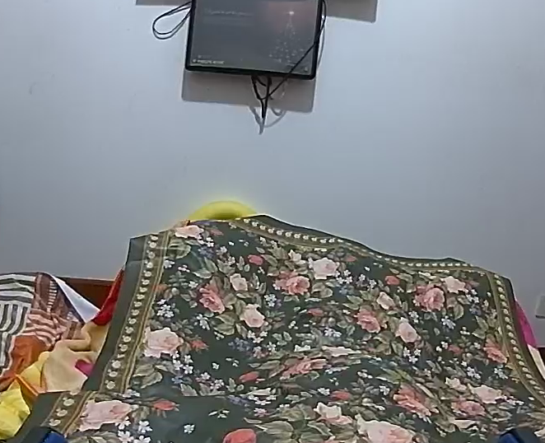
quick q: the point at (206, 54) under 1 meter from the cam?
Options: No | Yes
No
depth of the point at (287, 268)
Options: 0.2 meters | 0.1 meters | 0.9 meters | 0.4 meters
0.9 meters
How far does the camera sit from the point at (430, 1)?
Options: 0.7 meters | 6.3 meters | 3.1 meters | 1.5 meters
1.5 meters
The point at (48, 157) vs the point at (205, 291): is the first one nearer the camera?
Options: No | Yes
No
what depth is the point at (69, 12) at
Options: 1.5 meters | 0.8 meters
1.5 meters
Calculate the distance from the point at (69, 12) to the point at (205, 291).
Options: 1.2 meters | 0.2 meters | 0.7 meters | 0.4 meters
1.2 meters
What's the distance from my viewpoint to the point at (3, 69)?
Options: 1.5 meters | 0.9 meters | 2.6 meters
1.5 meters
